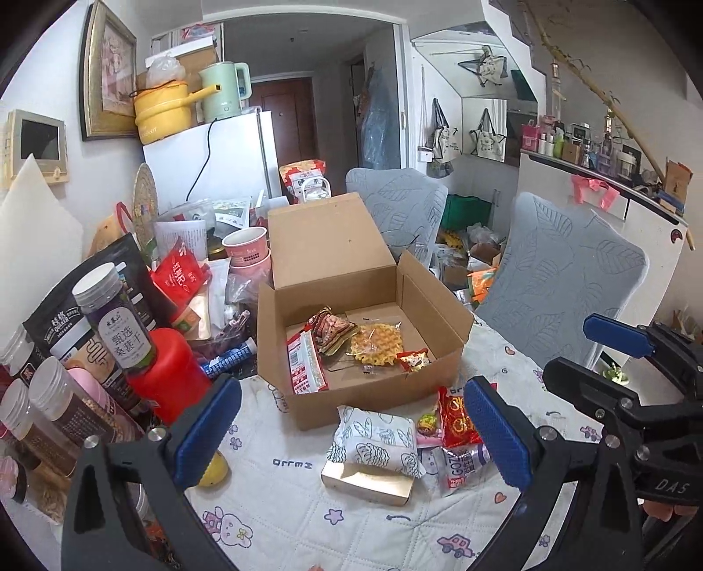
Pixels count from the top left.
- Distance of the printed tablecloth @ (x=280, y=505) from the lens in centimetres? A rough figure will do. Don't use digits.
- twenty-four centimetres
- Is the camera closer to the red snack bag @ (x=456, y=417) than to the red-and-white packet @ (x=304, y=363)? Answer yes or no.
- yes
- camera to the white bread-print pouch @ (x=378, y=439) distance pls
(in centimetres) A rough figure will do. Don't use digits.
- twenty-five centimetres
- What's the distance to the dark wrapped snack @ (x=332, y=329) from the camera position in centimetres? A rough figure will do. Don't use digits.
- forty-two centimetres
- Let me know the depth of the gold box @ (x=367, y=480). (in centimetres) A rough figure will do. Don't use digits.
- twenty-four centimetres
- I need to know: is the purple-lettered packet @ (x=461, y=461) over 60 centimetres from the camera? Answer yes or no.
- no
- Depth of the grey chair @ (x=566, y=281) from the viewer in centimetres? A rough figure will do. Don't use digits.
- fifty-three centimetres
